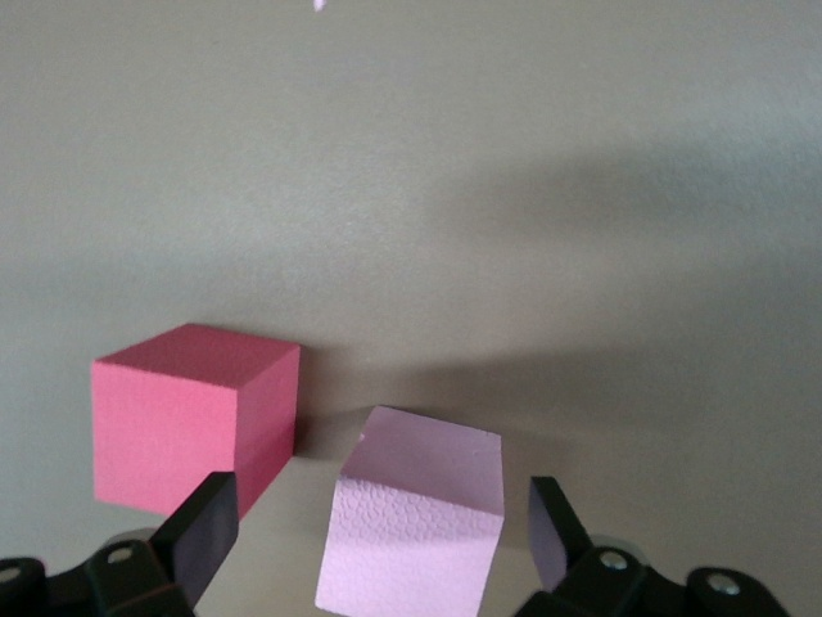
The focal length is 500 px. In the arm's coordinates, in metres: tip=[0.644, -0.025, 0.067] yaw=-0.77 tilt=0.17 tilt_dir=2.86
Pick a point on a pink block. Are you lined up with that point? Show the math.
Pink block: at (411, 527)
Spot straight below the gripper: (395, 473)
Offset right in the image ~ 0.008 m
Offset up in the image ~ -0.016 m
Image right, in the arm's axes = (cos(yaw), sin(yaw)) = (cos(-0.77), sin(-0.77)) = (0.718, -0.696)
Image up, in the arm's axes = (-sin(yaw), cos(yaw)) = (0.696, 0.718)
Move = offset right * image right + offset up * image up = 0.008 * (0.718, -0.696) + (-0.016) * (0.696, 0.718) = (-0.005, -0.017) m
Goal = tip + move = (0.644, -0.025) + (-0.005, -0.017) = (0.639, -0.042) m
Distance to move = sqrt((-0.005)**2 + (-0.017)**2) = 0.018 m
Lined up (within 0.02 m)? 0.018 < 0.02, so yes
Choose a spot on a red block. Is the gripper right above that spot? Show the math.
Red block: at (193, 419)
Spot straight below the gripper: (395, 473)
Offset right in the image ~ -0.073 m
Offset up in the image ~ 0.021 m
Image right, in the arm's axes = (cos(yaw), sin(yaw)) = (cos(-0.77), sin(-0.77)) = (0.718, -0.696)
Image up, in the arm's axes = (-sin(yaw), cos(yaw)) = (0.696, 0.718)
Move = offset right * image right + offset up * image up = -0.073 * (0.718, -0.696) + 0.021 * (0.696, 0.718) = (-0.038, 0.066) m
Goal = tip + move = (0.644, -0.025) + (-0.038, 0.066) = (0.606, 0.041) m
Distance to move = sqrt((-0.038)**2 + 0.066**2) = 0.076 m
Lined up (within 0.02 m)? 0.076 >= 0.02, so no
